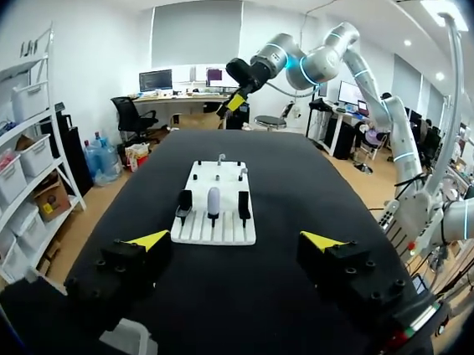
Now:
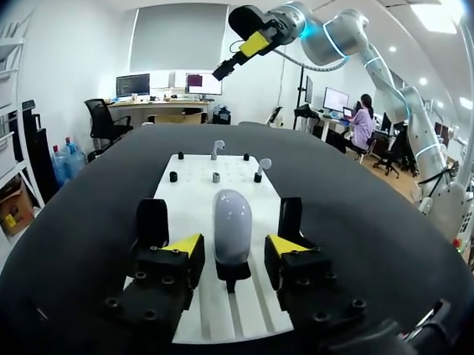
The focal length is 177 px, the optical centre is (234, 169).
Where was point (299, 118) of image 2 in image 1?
[314, 111]
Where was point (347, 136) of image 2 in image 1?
[362, 129]
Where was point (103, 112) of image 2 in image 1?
[129, 108]
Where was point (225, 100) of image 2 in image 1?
hidden
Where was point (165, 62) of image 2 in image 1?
[185, 56]
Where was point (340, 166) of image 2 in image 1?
[314, 169]
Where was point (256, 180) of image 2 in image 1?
[239, 179]
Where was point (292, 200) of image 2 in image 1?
[243, 193]
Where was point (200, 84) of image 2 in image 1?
[220, 78]
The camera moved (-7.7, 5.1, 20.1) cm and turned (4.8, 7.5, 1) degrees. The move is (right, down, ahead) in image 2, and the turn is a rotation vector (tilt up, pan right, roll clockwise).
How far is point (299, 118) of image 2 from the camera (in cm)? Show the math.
Match in image 1: (314, 111)
Lens distortion: too large to triangulate
Depth: about 271.0 cm
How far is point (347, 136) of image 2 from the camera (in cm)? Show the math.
Match in image 1: (362, 129)
Lens distortion: too large to triangulate
Depth: about 212.3 cm
